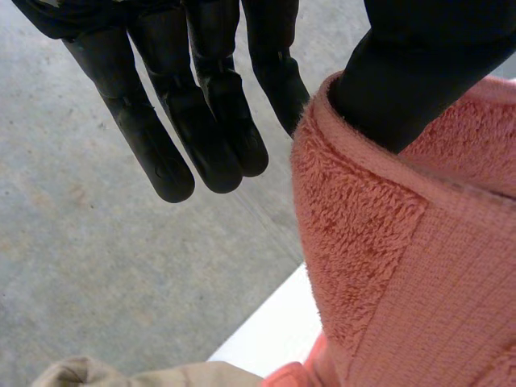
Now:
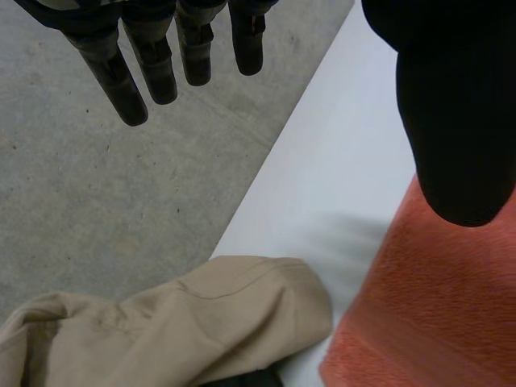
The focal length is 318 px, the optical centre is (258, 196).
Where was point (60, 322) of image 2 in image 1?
[80, 384]
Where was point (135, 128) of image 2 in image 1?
[190, 216]
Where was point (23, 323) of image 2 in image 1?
[58, 380]
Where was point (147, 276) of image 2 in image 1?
[153, 352]
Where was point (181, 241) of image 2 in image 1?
[194, 328]
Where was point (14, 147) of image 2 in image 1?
[92, 206]
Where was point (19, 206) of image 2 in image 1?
[74, 256]
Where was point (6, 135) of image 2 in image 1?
[91, 196]
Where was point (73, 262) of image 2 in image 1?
[95, 318]
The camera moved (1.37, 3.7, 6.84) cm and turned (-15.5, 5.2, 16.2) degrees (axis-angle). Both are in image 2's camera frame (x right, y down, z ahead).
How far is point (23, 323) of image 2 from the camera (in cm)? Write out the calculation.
In image 1: (58, 380)
Lens distortion: small
Corrected for the turn = (58, 380) rotated by (15.5, -5.2, -16.2) degrees = (90, 332)
Disparity in x = 90 - 23 = 67 px
Pixels from centre = 90 - 258 = -168 px
Depth = (focal length * move right - pixels from centre * move ahead) / disparity = (318 * 1.37 - (-168) * 6.84) / 67 = (435.66 - (-1149.12)) / 67 = 1584.78 / 67 = 23.7 cm
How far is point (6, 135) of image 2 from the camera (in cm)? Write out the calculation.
In image 1: (91, 196)
Lens distortion: small
Corrected for the turn = (91, 196) rotated by (15.5, -5.2, -16.2) degrees = (44, 162)
Disparity in x = 44 - 6 = 38 px
Pixels from centre = 44 - 258 = -214 px
Depth = (focal length * move right - pixels from centre * move ahead) / disparity = (318 * 1.37 - (-214) * 6.84) / 38 = (435.66 - (-1463.76)) / 38 = 1899.42 / 38 = 50.0 cm
